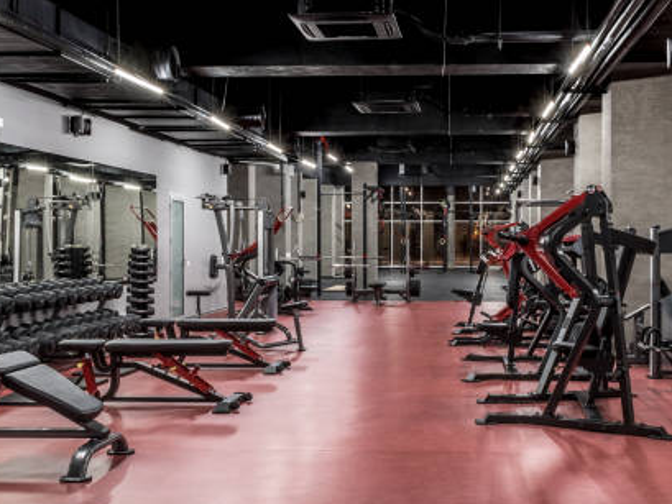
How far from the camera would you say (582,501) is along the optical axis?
3.70m

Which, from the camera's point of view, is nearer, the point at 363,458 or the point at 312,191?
the point at 363,458

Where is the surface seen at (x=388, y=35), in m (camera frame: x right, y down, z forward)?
(0.42, -1.76, 6.46)

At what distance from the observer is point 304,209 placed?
70.6 ft

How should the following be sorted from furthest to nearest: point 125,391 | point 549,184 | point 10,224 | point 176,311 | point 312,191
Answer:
point 312,191 > point 549,184 > point 176,311 > point 10,224 > point 125,391

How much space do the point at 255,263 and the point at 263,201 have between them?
500 centimetres

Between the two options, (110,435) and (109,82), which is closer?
(110,435)

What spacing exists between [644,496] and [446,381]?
324 cm

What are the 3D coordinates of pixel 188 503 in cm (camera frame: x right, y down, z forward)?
(-68, 115, 358)

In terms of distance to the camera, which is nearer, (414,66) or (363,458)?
(363,458)

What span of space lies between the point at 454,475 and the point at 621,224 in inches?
201

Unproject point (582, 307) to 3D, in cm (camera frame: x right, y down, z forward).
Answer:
(167, 38, 547)

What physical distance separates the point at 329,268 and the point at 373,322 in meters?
12.2

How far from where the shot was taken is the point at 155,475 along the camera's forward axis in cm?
401

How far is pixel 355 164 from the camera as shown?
60.6 feet

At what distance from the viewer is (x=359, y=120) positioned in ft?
44.0

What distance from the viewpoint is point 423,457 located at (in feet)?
14.6

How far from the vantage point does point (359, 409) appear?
5.74 m

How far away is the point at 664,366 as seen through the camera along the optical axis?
786cm

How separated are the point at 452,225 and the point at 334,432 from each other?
23469 millimetres

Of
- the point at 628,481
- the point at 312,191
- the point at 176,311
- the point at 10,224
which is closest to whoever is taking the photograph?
the point at 628,481

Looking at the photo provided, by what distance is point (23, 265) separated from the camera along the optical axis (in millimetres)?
7771

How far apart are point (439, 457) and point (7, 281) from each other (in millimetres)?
4870
